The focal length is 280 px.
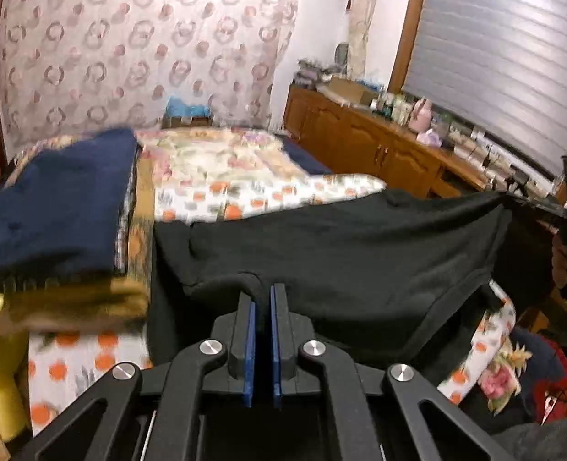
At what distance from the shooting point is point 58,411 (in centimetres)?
13.8

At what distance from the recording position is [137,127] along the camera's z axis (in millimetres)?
1829

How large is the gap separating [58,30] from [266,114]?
71.58 inches

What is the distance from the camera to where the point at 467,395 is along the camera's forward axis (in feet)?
0.766

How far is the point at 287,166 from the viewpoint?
1300 millimetres

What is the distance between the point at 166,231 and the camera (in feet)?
1.000

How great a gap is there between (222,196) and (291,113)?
207.8cm

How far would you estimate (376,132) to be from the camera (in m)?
1.611

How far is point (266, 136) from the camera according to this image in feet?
5.129

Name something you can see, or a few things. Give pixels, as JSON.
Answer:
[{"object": "black garment", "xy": [352, 251]}]

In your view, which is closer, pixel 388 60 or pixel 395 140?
pixel 395 140

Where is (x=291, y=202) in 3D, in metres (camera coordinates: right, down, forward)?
(0.014, -0.047, 0.481)

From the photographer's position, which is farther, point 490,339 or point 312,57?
point 312,57

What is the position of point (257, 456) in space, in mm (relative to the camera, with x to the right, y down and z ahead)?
(-16, 170, 164)

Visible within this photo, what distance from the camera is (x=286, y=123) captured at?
7.809ft

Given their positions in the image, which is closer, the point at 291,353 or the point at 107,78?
the point at 291,353

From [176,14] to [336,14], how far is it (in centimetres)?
138.1

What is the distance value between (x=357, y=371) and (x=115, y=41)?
2181 millimetres
